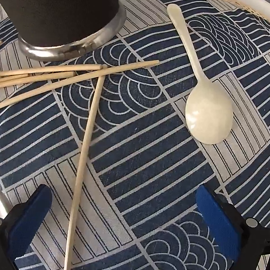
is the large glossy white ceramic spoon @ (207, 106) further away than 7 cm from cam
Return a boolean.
True

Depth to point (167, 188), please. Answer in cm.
About 11.4 cm.

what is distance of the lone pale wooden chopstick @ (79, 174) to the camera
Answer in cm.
About 11.2 cm.

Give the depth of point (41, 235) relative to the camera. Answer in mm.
About 100 mm.

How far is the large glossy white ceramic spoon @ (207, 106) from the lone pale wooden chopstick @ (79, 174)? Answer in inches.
About 4.0 in.

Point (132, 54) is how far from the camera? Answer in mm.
About 138 mm.

